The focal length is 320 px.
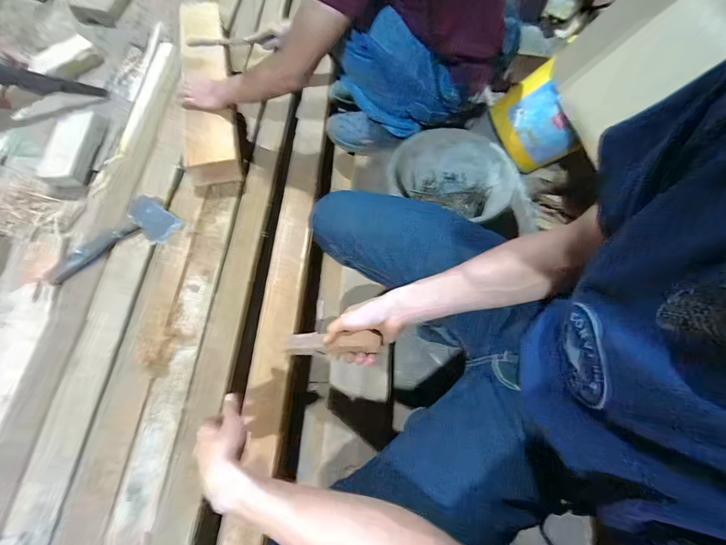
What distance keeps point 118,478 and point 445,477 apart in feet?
1.76

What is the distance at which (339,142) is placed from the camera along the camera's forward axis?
0.95 metres

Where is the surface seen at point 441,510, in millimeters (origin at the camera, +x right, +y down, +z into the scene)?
(98, 295, 402)

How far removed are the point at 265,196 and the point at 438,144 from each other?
0.46m

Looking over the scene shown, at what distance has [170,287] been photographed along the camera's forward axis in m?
0.68

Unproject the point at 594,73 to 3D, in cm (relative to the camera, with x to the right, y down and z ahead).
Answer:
(54.7, -47.0, 76.6)

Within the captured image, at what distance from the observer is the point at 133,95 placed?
119.1 centimetres

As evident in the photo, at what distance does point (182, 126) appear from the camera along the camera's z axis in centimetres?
82.2

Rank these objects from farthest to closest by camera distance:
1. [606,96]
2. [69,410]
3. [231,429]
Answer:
[606,96]
[69,410]
[231,429]

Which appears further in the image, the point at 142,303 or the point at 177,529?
the point at 142,303

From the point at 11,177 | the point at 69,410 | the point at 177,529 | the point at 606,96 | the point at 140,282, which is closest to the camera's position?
the point at 177,529

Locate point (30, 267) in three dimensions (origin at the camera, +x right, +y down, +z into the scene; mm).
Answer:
(-831, -13, 798)

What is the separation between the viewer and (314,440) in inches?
24.73

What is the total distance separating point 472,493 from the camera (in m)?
0.40

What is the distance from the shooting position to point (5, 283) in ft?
2.61

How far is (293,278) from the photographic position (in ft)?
2.40

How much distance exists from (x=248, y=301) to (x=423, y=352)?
41.7 cm

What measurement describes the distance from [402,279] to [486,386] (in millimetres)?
197

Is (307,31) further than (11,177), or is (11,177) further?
(11,177)

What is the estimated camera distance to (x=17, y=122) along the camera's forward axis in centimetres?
109.3

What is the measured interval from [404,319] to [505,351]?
0.472 feet

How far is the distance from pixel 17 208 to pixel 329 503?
120.2 centimetres

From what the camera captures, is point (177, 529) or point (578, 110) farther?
point (578, 110)
